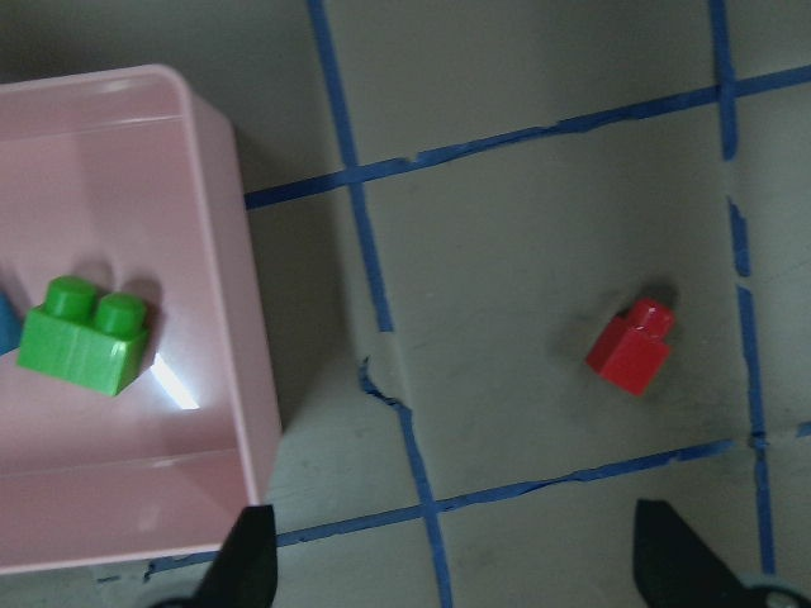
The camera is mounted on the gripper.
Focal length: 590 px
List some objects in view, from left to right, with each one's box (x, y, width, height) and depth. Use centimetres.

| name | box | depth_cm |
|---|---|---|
| pink plastic bin | [0, 66, 280, 507] | 36.7 |
| blue toy block | [0, 291, 22, 64] | 37.0 |
| green toy block | [18, 276, 130, 119] | 35.7 |
| red toy block | [585, 299, 90, 97] | 36.8 |

